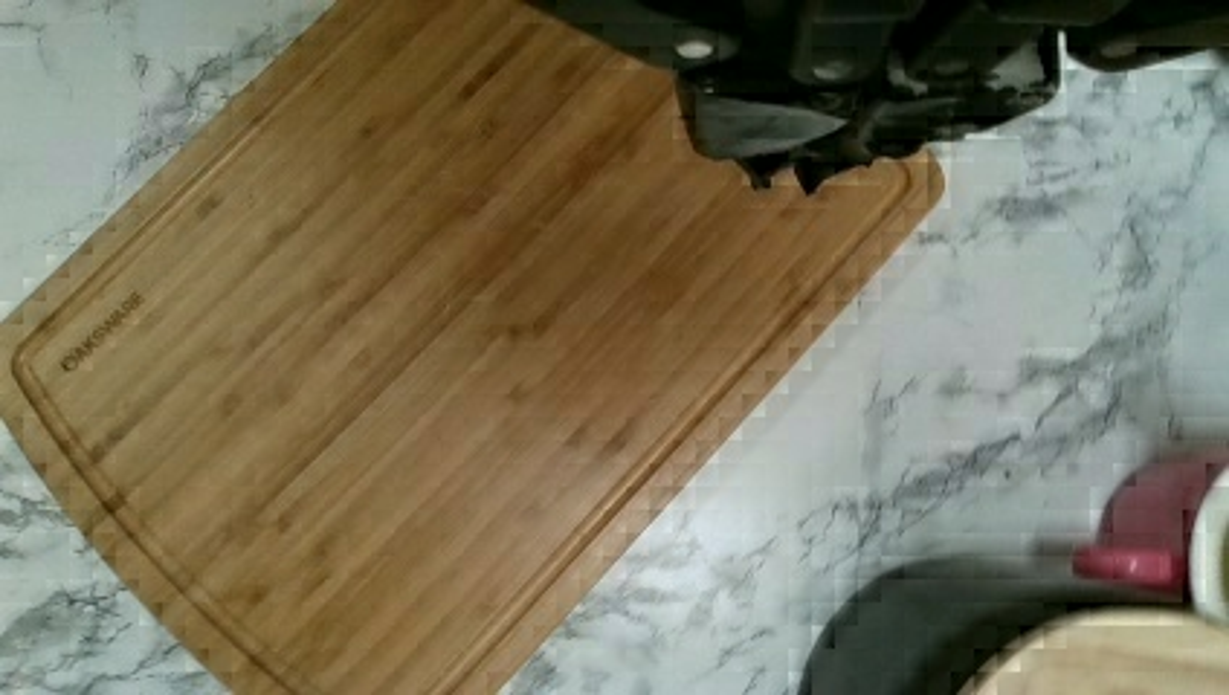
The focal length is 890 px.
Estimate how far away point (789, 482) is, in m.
0.432
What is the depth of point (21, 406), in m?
0.428
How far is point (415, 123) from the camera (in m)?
0.448
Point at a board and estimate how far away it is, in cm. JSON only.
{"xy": [398, 351], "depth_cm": 42.9}
